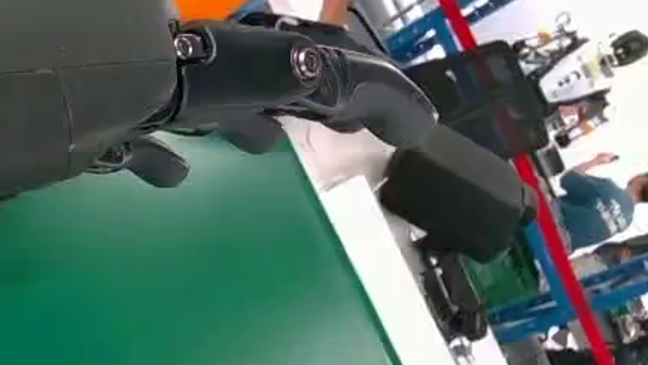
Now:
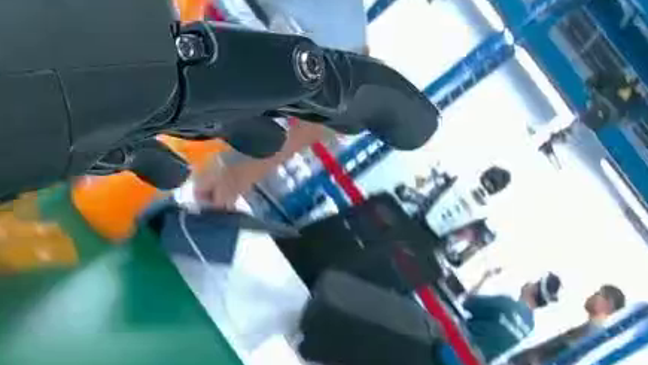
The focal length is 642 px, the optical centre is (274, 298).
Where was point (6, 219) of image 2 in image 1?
out of view
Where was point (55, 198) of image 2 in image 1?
out of view
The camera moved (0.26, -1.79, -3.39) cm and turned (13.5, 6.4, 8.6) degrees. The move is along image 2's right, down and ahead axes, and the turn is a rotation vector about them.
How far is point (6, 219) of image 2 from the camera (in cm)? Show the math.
Match in image 1: out of view, so can't triangulate
Depth ≈ 55.0 cm
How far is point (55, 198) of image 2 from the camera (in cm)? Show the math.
Match in image 1: out of view, so can't triangulate
Depth ≈ 66.4 cm
